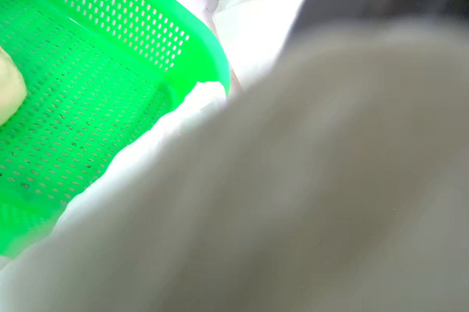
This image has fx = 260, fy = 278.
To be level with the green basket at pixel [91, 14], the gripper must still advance 28.2 centimetres.
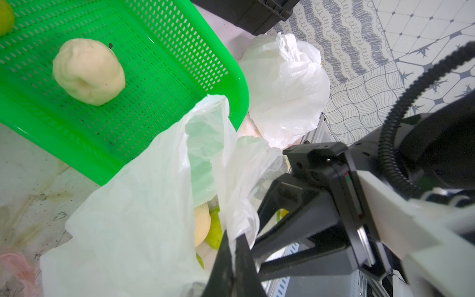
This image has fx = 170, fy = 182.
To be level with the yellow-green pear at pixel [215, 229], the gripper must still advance 12.0 centimetres.
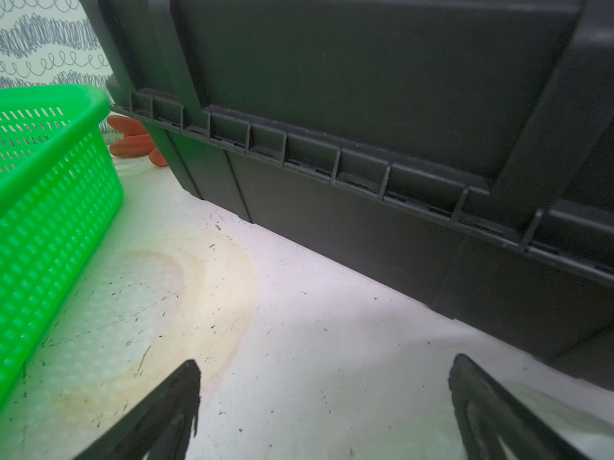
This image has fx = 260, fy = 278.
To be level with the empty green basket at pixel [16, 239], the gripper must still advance 7.7 centimetres.
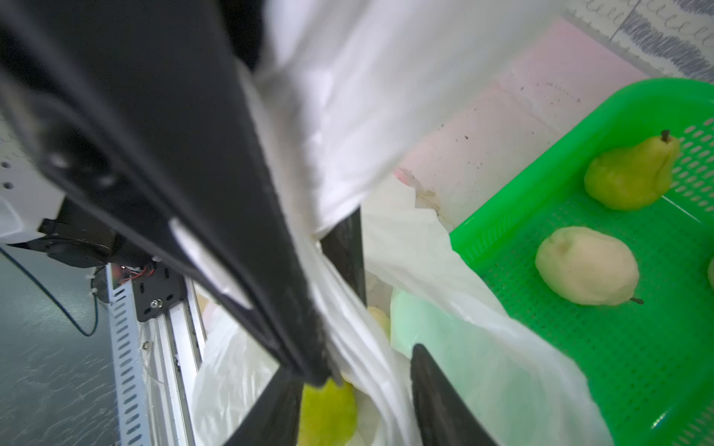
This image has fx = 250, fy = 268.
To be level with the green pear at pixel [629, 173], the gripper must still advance 18.5 centimetres.
